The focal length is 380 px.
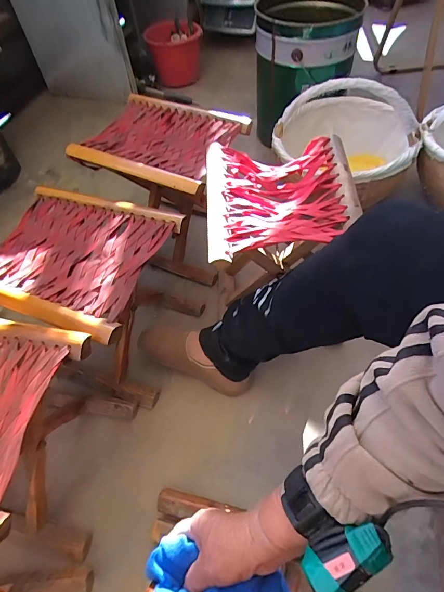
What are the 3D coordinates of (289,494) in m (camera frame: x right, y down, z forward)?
(0.062, 0.184, 0.348)

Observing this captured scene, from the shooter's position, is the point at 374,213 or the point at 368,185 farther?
the point at 368,185

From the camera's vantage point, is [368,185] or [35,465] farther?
[368,185]

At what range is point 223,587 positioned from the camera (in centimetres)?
36.3

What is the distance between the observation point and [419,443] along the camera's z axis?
0.287 m

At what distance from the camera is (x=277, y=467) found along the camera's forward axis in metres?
0.674

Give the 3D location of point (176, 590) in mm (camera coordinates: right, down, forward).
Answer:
(-46, 298, 383)

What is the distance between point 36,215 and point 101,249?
0.552 ft

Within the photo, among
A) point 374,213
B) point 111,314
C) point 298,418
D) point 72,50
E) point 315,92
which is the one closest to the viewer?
point 374,213

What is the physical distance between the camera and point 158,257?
3.144 ft

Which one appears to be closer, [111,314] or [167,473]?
[111,314]

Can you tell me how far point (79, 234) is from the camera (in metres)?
0.658

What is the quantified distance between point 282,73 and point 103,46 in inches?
25.36

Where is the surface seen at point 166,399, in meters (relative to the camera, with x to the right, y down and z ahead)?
(-0.114, 0.210, 0.767)

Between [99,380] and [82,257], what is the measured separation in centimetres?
27.8

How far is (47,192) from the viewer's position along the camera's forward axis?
28.26 inches

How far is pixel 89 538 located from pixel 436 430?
0.590 m

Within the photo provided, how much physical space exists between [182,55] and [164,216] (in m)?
0.963

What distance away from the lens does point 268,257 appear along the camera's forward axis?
0.694m

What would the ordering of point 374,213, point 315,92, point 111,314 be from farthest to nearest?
point 315,92 > point 111,314 > point 374,213

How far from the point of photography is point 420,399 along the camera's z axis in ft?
0.927

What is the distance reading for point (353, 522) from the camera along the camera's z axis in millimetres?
317

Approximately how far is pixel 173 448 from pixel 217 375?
0.162 meters
